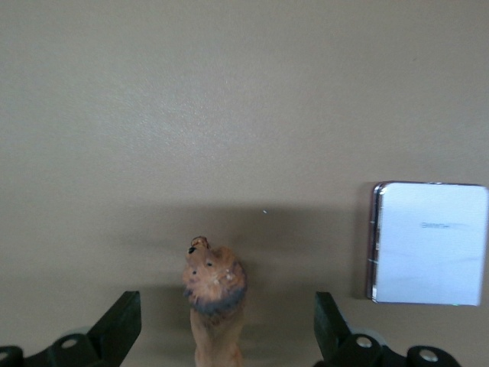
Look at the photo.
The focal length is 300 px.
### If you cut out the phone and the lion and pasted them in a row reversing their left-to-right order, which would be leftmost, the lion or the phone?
the phone

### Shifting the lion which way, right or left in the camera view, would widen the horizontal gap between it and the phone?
left

